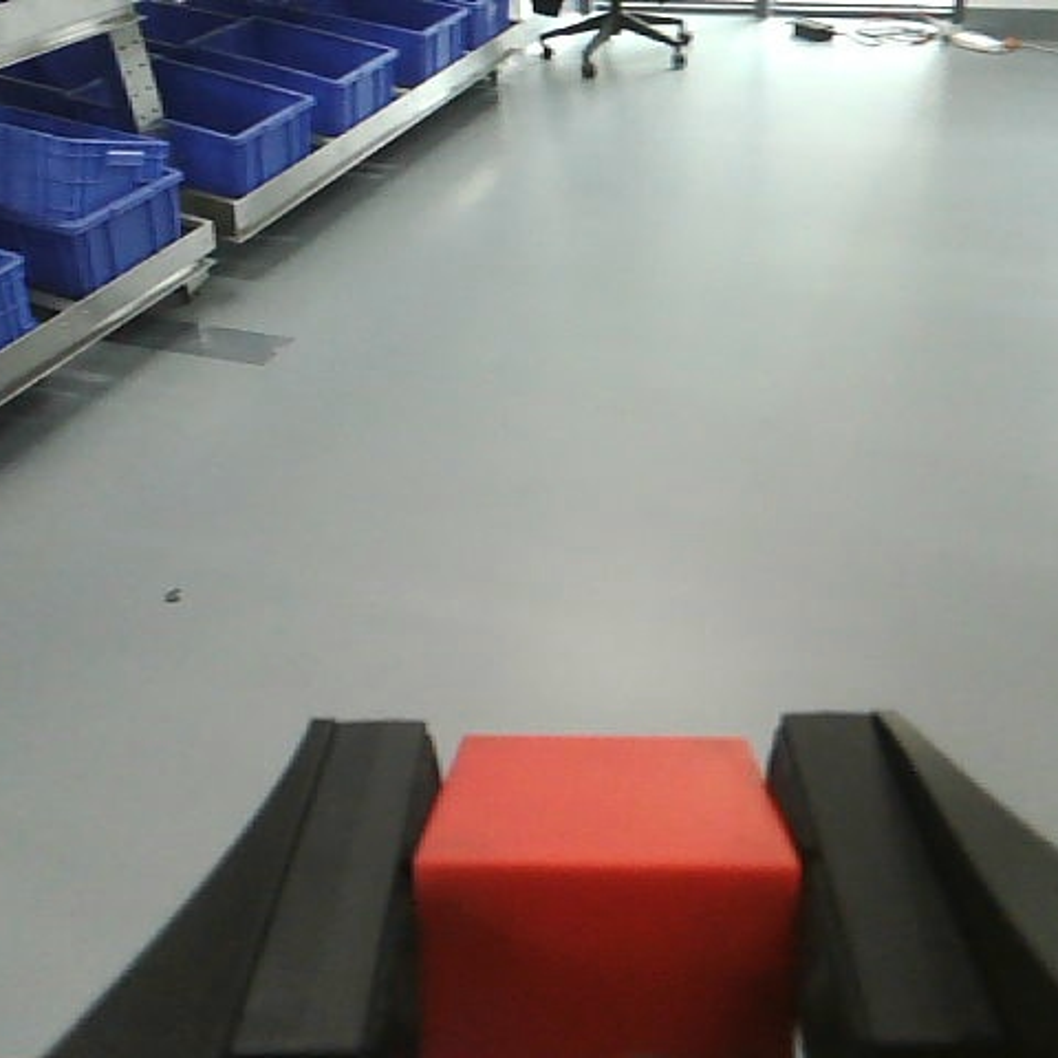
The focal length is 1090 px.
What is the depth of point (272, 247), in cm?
277.7
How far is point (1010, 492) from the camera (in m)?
2.000
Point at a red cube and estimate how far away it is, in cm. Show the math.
Pixel: (607, 915)
Edge pixels: (415, 895), (799, 895)
Size in pixels = 799 - 415 = 384 px
True size ≈ 3.4 cm
Depth = focal length × true size / size in pixels = 1090 × 3.4 / 384 = 9.7 cm
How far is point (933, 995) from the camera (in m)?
0.083
